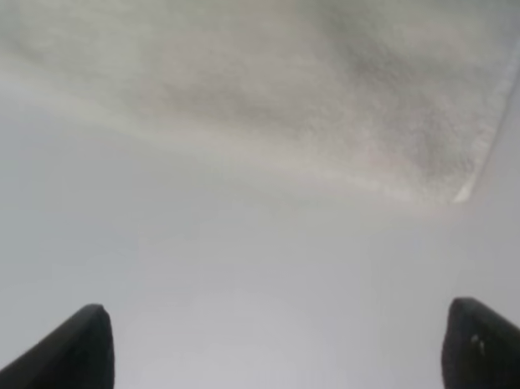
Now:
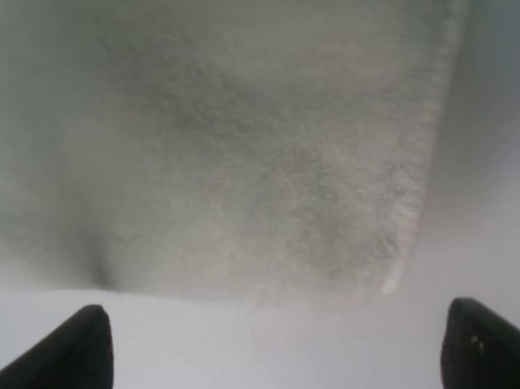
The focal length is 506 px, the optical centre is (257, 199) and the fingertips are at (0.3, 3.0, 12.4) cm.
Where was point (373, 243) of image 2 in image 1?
[458, 160]
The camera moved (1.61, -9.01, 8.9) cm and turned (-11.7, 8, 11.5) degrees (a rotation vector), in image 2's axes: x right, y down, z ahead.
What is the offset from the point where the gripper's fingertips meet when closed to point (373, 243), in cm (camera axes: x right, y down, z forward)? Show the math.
In image 1: (458, 160)
Lens distortion: small
Corrected for the turn = (458, 160) rotated by (11.7, -8, -11.5) degrees = (365, 24)
Shift in y = 24 - 243 = -219 px
Pixels from centre = 24 - 199 = -175 px
Depth = (focal length * move down - pixels from centre * move ahead) / shift = (506 * (-9.01) - (-175) * 8.9) / (-219) = (-4559.06 - (-1557.5)) / (-219) = -3001.56 / (-219) = 13.7 cm
Right of the camera = (x - centre x) * depth / focal length = (373 - 257) * 13.7 / 506 = 3.1 cm
Down from the camera = (y - centre y) * depth / focal length = (243 - 199) * 13.7 / 506 = 1.2 cm
From the fingertips = (right, down, depth) - fingertips = (3.1, 1.2, 13.7) - (0.3, 3.0, 12.4) = (2.8, -1.8, 1.3) cm
Would the fingertips close on that exact spot? no
